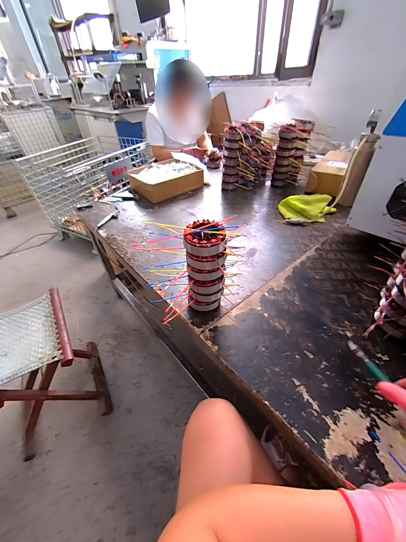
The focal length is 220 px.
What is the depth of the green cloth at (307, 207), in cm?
94.4
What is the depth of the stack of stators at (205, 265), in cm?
52.1
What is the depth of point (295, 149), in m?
1.029
